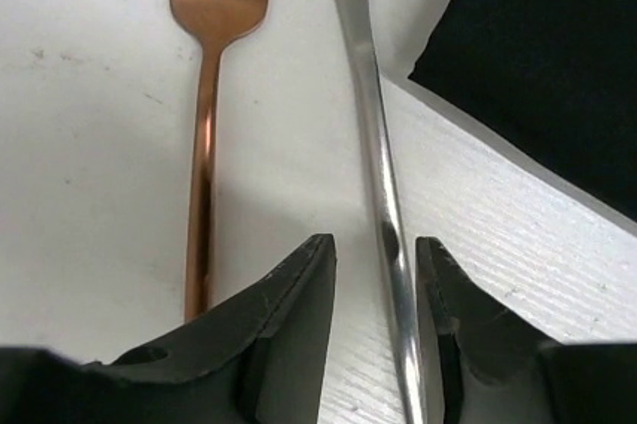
Gripper pointing at the knife near [357, 42] with under 2 inches of offset from its axis? (yes/no)
Answer:
yes
